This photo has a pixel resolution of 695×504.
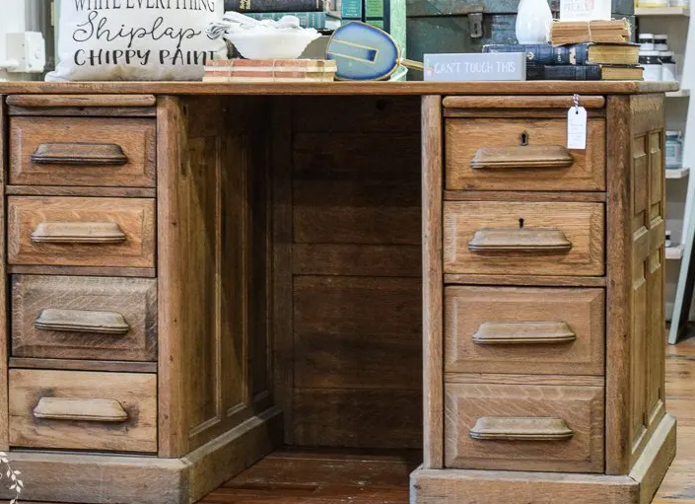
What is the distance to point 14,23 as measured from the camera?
14.4 ft

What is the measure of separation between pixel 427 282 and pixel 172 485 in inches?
24.8

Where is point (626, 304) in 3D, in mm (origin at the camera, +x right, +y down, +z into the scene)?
(507, 95, 2479)

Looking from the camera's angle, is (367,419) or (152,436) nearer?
(152,436)

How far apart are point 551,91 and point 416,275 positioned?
719 mm

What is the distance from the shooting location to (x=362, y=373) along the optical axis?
3130 mm

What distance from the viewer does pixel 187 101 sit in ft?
8.68

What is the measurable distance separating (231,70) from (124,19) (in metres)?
0.25

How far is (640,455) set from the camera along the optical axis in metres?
2.68

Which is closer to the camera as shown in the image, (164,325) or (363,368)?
(164,325)

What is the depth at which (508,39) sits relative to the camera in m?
3.21

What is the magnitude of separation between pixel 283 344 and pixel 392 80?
0.78m

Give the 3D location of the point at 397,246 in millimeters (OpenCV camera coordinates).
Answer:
(113, -13, 3056)

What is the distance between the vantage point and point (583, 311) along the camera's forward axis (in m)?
2.50

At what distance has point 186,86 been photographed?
2.57 m

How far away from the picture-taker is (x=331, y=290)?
310 centimetres

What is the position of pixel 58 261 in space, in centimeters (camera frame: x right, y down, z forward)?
(-56, 2, 266)

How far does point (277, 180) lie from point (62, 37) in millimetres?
603

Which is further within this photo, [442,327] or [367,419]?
[367,419]

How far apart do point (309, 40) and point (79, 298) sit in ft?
2.20

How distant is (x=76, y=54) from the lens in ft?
8.79
